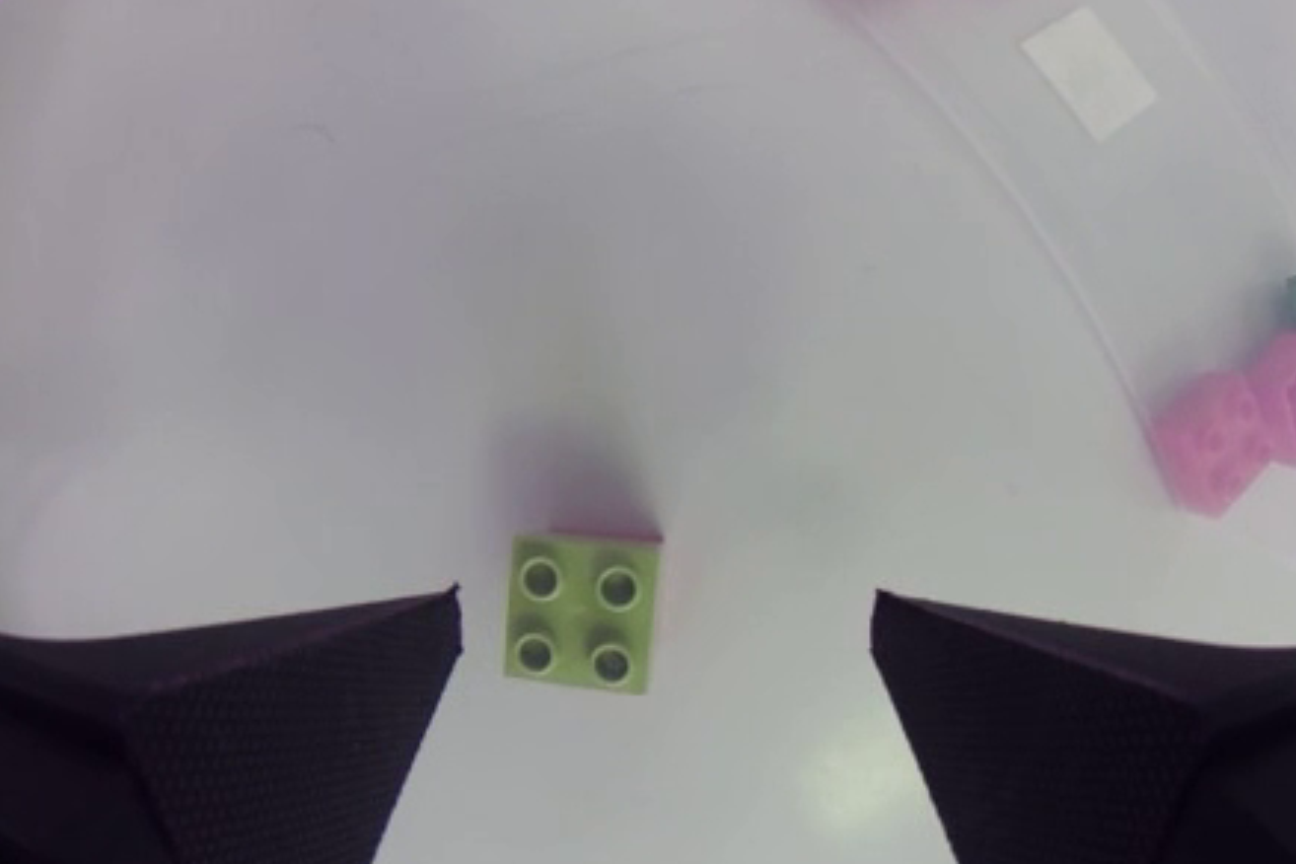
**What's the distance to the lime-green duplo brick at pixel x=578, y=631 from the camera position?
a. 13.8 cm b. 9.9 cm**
a.

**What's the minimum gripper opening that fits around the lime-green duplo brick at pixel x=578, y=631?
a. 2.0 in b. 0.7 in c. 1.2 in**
c.

